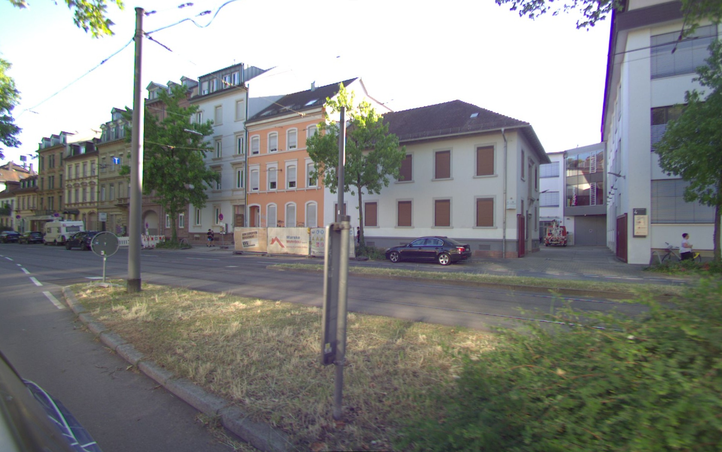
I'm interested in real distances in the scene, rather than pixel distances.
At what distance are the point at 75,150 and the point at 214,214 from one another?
35.0 m

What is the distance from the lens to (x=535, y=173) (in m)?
30.4

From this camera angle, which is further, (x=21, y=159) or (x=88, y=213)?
(x=88, y=213)

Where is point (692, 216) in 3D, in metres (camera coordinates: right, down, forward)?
(16.87, -0.42, 18.76)

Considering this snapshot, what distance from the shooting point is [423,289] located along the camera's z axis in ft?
36.1

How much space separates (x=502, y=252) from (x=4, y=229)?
282 ft

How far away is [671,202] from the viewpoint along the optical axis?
19.2 m

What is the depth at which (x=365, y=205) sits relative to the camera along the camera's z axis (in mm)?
28719

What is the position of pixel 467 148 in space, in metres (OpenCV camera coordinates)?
(7.36, -4.86, 24.71)

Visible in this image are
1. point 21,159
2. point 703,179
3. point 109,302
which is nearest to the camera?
point 109,302

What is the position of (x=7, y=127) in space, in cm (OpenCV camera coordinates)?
(-2951, -798, 3184)

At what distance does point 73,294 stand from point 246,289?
13.0 ft

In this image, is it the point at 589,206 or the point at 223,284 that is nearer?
the point at 223,284

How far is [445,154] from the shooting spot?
25514 mm

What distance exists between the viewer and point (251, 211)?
3602 cm

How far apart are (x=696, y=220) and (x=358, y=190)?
1769 cm

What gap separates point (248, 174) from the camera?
3578cm

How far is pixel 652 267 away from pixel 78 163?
67632 mm

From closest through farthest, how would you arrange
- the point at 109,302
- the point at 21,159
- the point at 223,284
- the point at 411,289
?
1. the point at 109,302
2. the point at 411,289
3. the point at 223,284
4. the point at 21,159

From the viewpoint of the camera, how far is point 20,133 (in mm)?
34177

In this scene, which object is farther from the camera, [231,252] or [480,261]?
[231,252]

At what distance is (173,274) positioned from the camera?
14.3m

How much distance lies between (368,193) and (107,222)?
40210mm
